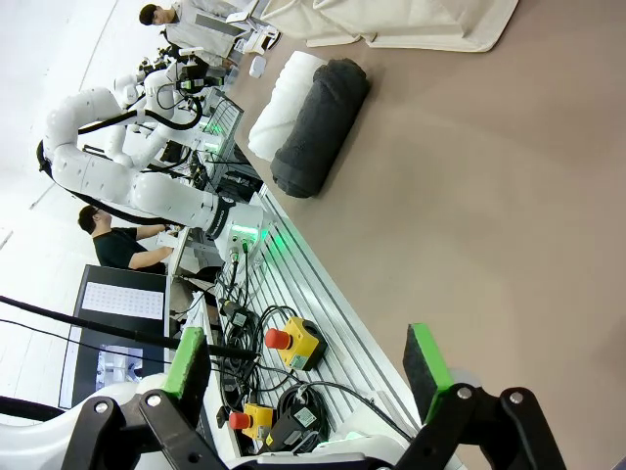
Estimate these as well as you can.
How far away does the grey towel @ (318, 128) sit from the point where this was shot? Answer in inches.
roughly 18.5 in
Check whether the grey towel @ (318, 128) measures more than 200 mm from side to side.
nope
